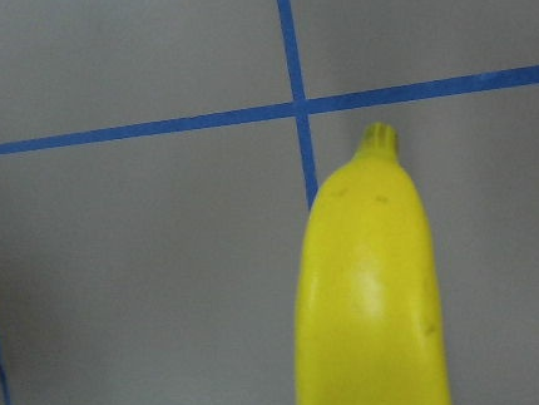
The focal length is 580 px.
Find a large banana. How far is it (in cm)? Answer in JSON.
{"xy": [374, 396], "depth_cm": 12.7}
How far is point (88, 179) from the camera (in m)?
0.499
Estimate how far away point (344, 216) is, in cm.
14.5
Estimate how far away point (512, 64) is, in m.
0.327
